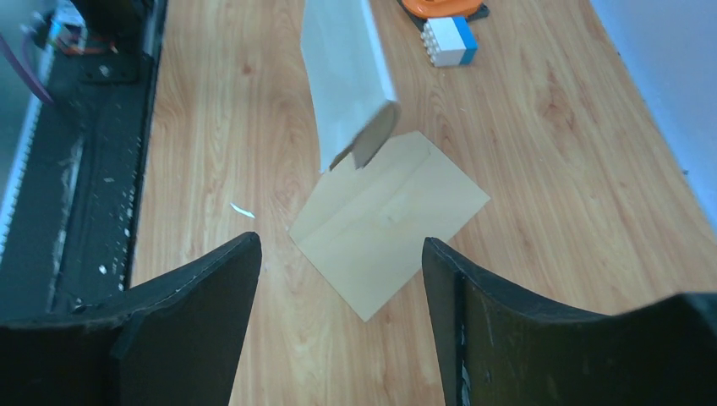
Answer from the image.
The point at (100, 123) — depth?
43.8 cm
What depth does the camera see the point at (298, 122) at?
47.1 cm
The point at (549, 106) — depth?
52.6 cm
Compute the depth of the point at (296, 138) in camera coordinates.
46.0 cm
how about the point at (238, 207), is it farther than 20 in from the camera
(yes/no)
No
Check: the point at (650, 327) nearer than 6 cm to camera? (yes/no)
Yes
